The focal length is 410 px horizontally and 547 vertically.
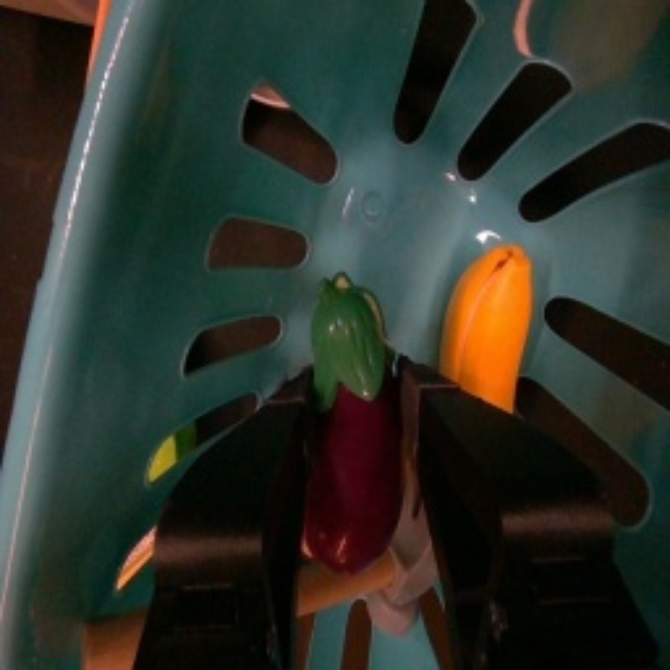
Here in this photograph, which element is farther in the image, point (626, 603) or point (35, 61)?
point (35, 61)

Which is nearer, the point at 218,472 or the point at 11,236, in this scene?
the point at 218,472

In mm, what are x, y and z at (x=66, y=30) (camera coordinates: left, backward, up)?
(128, -193, 108)

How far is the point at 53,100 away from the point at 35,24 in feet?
0.085

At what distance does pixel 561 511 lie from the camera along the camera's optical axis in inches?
2.81

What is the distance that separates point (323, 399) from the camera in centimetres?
12.6

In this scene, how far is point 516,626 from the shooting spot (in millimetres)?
69

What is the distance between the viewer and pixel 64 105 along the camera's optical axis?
197mm

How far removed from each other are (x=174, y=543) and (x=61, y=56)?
204mm

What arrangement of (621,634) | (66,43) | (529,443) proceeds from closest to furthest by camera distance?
(621,634) → (529,443) → (66,43)

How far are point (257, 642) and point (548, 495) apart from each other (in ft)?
0.175

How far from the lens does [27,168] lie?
0.204m

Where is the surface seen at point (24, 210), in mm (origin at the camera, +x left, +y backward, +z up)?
(159, -207, 47)

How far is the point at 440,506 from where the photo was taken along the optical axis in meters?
0.113

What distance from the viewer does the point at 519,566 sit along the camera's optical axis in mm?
71

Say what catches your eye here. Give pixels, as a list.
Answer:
- eggplant (354,459)
- orange vegetable (482,323)

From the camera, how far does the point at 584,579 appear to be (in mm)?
70

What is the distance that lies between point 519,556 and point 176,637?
5.8cm
